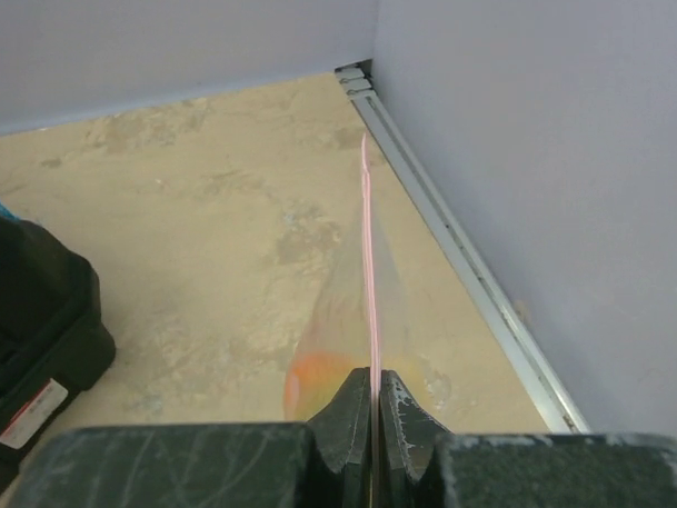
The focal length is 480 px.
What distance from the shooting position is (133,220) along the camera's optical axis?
0.586 m

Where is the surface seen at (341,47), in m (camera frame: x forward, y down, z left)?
(0.750, -0.320, -0.006)

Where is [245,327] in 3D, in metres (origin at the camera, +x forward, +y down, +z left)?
(0.511, 0.076, 0.095)

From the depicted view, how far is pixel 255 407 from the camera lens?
46.5cm

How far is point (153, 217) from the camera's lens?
0.589 metres

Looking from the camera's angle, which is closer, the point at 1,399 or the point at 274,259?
the point at 1,399

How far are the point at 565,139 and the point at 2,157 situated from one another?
25.86 inches

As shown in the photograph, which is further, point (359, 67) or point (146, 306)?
point (359, 67)

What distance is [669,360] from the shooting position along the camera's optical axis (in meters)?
0.367

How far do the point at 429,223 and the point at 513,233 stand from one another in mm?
111

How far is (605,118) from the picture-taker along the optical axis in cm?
36.6

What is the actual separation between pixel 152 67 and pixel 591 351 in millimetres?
652

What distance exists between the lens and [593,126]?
1.250 ft

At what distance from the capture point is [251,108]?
0.702 m

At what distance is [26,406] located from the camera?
0.381 metres

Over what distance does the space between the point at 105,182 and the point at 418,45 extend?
1.420ft

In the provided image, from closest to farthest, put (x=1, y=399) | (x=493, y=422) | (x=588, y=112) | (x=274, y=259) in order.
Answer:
(x=1, y=399) → (x=588, y=112) → (x=493, y=422) → (x=274, y=259)

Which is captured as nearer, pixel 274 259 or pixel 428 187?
pixel 274 259

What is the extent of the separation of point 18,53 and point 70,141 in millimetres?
111

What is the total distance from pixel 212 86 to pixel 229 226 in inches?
10.45

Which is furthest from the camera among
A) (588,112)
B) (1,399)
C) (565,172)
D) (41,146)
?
(41,146)

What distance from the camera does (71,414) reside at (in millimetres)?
459

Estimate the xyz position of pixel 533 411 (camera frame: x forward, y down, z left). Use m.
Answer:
(0.468, 0.159, -0.196)
